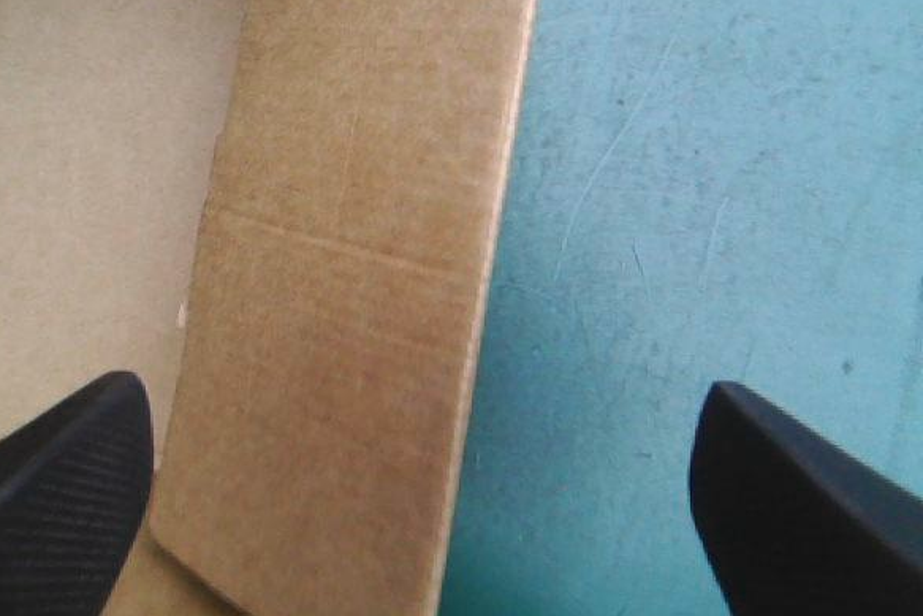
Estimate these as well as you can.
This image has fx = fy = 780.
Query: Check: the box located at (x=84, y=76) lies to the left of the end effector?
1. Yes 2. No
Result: 1.
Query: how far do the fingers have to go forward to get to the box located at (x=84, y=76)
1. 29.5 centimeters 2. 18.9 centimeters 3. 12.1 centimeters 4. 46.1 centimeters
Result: 2.
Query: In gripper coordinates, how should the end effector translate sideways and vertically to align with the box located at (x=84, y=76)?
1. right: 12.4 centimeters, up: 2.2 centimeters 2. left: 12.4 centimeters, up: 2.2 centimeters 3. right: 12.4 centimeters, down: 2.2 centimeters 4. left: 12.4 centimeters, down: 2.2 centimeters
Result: 2.
